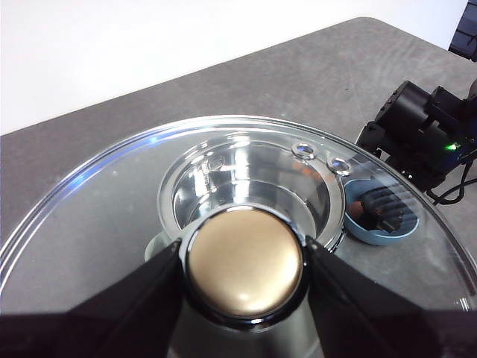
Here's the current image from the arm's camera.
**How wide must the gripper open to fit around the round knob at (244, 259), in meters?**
Approximately 0.036 meters.

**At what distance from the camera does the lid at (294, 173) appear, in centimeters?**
Approximately 21.5 centimeters.

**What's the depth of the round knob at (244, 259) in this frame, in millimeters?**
Approximately 105 millimeters.

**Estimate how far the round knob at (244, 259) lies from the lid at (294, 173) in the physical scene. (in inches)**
Approximately 4.7 inches.

